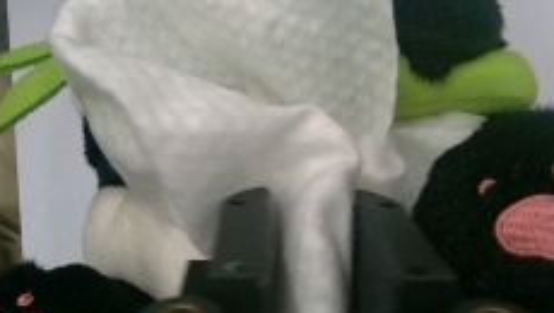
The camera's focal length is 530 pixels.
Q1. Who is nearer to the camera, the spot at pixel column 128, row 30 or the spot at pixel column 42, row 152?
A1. The spot at pixel column 128, row 30

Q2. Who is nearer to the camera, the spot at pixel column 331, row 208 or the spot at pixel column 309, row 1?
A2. The spot at pixel column 331, row 208

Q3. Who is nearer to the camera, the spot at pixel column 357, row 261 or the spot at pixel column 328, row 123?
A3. The spot at pixel column 357, row 261

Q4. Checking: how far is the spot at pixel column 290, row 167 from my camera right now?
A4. About 11.1 cm

